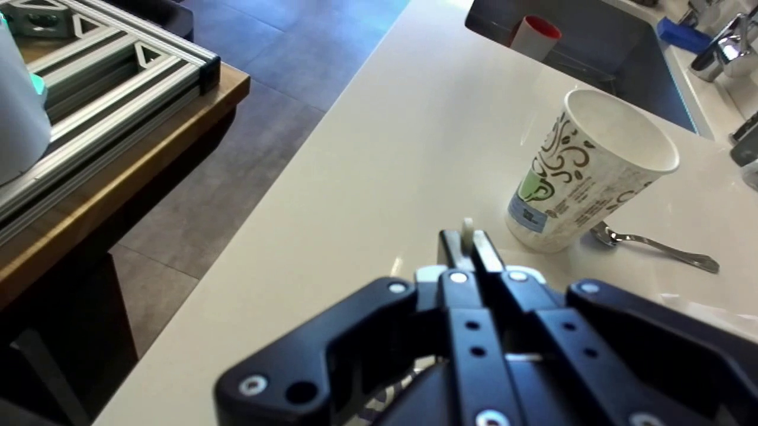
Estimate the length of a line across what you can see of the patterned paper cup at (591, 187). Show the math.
Real size ~ 12.3 cm
Endpoints: (559, 250), (633, 108)
Size in pixels = sqrt((633 - 559)**2 + (250 - 108)**2) = 160 px
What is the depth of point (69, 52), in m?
0.445
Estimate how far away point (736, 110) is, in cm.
74.9
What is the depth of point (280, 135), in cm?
162.1
